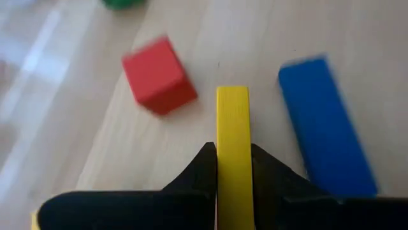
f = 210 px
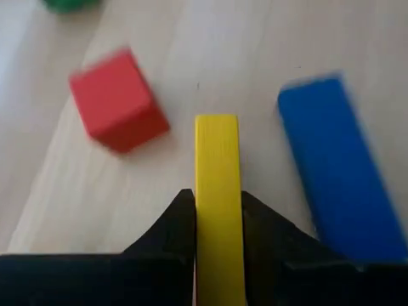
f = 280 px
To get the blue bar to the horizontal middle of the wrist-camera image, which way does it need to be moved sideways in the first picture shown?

left

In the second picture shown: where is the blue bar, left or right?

right

